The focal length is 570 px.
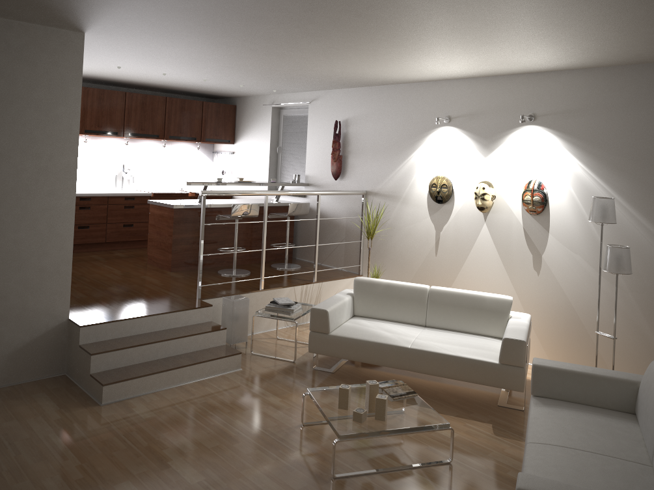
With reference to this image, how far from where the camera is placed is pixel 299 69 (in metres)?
5.86

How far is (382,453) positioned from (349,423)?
378 mm

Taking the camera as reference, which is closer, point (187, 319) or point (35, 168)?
point (35, 168)

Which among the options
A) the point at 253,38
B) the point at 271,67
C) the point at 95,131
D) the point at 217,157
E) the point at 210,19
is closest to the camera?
the point at 210,19

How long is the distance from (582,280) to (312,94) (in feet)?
13.9

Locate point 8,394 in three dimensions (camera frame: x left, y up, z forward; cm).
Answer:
(236, -109, 447)

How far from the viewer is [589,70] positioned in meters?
4.95

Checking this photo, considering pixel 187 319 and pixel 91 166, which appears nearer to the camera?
pixel 187 319

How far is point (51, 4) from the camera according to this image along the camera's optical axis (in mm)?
3599

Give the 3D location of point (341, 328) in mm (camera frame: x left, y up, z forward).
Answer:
(-131, -714, 5160)

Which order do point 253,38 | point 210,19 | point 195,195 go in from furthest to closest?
point 195,195
point 253,38
point 210,19

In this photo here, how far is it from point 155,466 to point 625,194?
4154 mm

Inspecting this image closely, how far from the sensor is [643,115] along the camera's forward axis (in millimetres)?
4682

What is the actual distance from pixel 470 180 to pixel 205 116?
14.9ft

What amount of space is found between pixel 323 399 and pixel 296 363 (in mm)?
1401

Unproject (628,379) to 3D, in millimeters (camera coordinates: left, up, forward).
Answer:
(-1882, -828, 3733)

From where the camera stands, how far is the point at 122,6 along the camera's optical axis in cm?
358

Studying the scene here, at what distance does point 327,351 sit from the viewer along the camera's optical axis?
16.6 feet

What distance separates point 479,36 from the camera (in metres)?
3.94

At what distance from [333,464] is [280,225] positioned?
4.60m

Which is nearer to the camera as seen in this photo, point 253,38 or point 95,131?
point 253,38

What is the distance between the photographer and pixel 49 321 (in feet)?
15.6

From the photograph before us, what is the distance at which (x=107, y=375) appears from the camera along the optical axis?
14.8 ft
